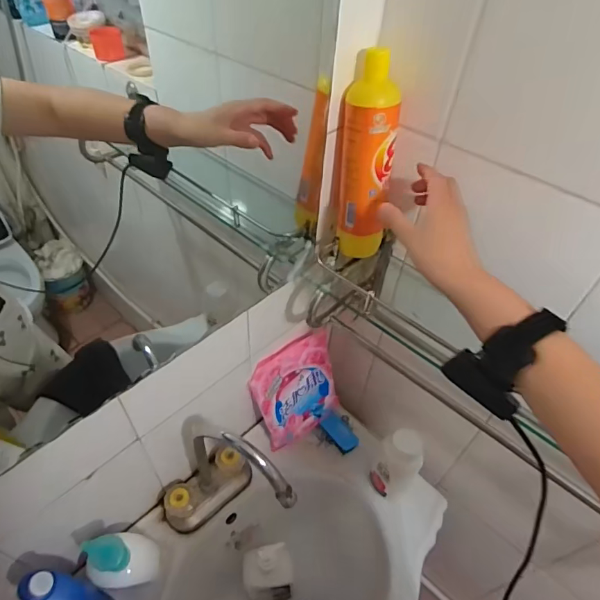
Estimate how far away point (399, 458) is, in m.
0.699
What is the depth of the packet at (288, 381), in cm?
79.0
